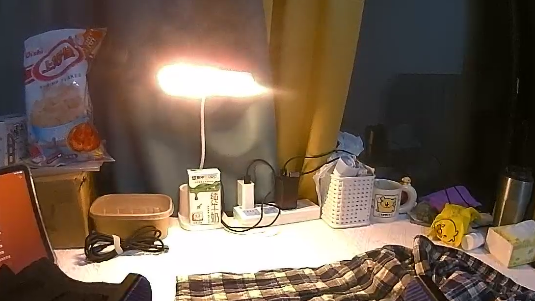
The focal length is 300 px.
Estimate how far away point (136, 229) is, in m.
0.502
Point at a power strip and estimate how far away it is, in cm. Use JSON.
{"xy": [307, 210], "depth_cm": 67.0}
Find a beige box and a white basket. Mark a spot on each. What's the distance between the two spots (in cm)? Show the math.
Beige box: pixel (511, 251), depth ≈ 43.0 cm
White basket: pixel (348, 197), depth ≈ 62.1 cm
Difference in the image plane ≈ 30.5 cm
Depth difference = 62.1 − 43.0 = 19.1 cm
Straight-line distance = √(difference in the image plane² + depth difference²) = √(30.5² + 19.1²) = 36.0 cm
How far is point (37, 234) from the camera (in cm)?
35.0
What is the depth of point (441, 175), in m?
0.902
